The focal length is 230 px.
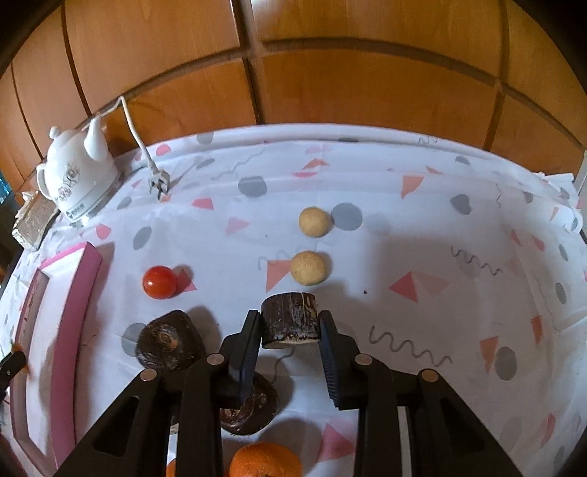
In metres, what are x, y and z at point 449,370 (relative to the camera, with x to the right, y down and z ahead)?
(0.113, 0.081, 0.114)

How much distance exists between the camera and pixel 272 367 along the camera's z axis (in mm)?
135

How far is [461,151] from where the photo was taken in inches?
10.01

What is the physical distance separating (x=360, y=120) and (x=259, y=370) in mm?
332

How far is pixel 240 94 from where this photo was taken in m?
0.267

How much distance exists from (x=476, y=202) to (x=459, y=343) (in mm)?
168

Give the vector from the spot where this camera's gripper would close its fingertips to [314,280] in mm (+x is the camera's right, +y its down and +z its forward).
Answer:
(18, -19, 33)

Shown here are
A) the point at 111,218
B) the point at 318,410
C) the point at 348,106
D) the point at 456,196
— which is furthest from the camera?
the point at 348,106

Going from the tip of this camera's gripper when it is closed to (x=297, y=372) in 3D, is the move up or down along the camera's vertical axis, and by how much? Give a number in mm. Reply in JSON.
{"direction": "down", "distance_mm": 38}

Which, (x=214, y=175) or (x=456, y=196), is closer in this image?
(x=456, y=196)

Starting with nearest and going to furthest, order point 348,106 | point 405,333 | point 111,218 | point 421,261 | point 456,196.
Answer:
point 405,333 → point 421,261 → point 456,196 → point 111,218 → point 348,106

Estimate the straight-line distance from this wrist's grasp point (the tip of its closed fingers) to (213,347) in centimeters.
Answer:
6.3

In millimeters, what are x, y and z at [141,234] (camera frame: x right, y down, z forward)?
(-167, -25, 217)

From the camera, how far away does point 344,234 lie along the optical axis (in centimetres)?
19.6

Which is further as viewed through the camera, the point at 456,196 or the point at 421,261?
the point at 456,196

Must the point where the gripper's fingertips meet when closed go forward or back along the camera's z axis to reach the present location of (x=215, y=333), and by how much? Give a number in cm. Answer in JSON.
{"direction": "forward", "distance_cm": 2.2}

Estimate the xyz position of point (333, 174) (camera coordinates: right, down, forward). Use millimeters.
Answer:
(44, -81, 210)

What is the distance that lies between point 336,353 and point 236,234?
151 millimetres

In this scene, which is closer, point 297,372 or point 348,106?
point 297,372

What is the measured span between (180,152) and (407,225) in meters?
0.350

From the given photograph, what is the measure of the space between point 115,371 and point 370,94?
42.8 cm

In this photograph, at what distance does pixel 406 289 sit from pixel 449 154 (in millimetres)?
258

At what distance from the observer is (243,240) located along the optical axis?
0.662 feet

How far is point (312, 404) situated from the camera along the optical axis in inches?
4.61

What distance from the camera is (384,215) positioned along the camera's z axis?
203mm

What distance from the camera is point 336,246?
0.623ft

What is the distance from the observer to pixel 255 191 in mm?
226
